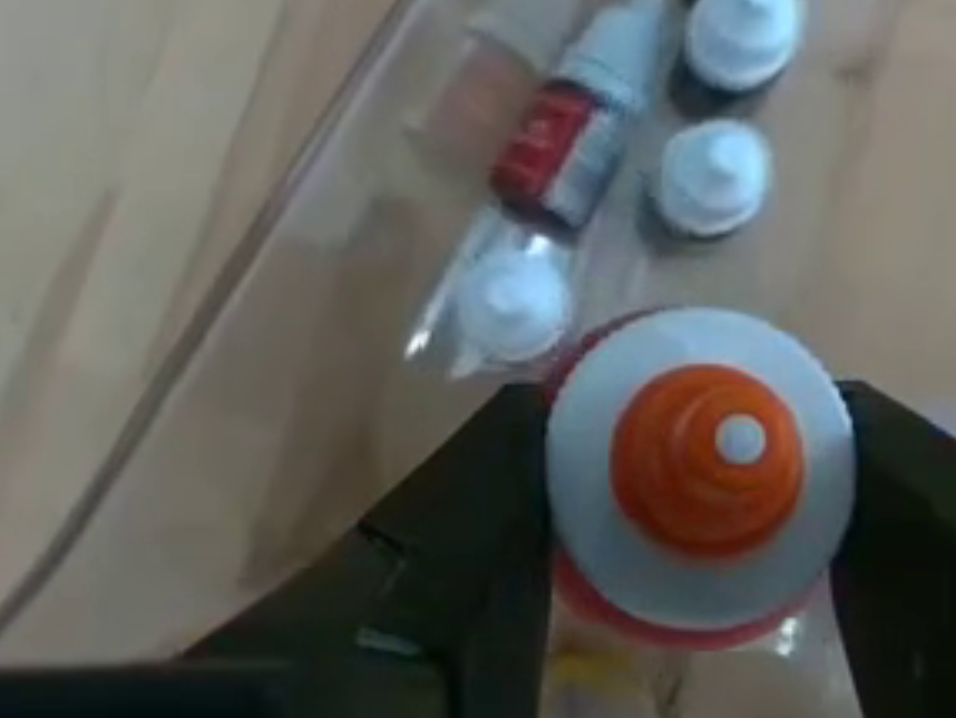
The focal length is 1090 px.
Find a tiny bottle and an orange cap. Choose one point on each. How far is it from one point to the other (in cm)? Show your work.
Tiny bottle: pixel (553, 168), depth ≈ 18.8 cm
Orange cap: pixel (710, 442), depth ≈ 8.6 cm
Difference in the image plane ≈ 3.4 cm
Depth difference = 18.8 - 8.6 = 10.2 cm
Distance = sqrt(difference in the image plane^2 + depth difference^2) = sqrt(3.4^2 + 10.2^2) = 10.8 cm
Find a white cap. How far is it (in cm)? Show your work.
Pixel: (737, 41)
Edge pixels: (686, 30), (800, 30)
Apparent span = 800 - 686 = 114 px
Real span ≈ 1.8 cm
Depth = focal length * real span / apparent span = 1090 * 1.8 / 114 = 17.2 cm
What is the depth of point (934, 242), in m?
0.212
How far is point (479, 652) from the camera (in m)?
0.065
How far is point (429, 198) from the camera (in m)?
0.209
